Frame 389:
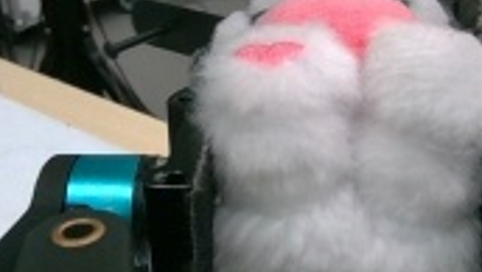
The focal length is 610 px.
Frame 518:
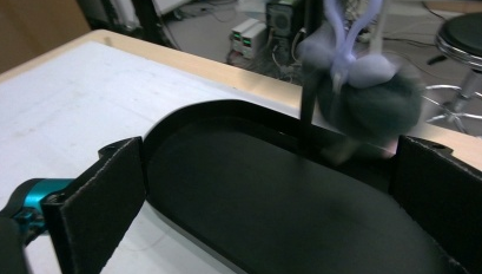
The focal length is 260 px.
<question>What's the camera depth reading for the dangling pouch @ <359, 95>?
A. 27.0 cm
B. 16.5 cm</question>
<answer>B. 16.5 cm</answer>
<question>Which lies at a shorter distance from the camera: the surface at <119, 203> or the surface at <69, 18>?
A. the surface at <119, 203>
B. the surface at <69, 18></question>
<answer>A. the surface at <119, 203></answer>
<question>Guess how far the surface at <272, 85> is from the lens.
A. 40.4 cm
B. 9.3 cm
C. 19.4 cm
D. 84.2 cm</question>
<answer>A. 40.4 cm</answer>
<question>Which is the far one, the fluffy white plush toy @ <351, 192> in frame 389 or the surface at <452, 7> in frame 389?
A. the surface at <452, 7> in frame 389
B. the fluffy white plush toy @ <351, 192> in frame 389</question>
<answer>A. the surface at <452, 7> in frame 389</answer>
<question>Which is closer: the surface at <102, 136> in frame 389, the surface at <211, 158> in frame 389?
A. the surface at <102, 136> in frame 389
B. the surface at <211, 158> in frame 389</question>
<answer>B. the surface at <211, 158> in frame 389</answer>
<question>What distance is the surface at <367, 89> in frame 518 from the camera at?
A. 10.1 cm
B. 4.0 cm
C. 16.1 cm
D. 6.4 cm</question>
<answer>C. 16.1 cm</answer>
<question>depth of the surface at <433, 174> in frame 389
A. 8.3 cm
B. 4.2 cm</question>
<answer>A. 8.3 cm</answer>
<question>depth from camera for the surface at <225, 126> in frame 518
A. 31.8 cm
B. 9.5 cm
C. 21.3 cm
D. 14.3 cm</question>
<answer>A. 31.8 cm</answer>
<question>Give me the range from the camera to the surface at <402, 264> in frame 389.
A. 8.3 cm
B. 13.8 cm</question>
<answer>A. 8.3 cm</answer>
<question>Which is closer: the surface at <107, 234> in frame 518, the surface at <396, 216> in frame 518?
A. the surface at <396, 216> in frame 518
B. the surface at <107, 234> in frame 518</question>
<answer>B. the surface at <107, 234> in frame 518</answer>
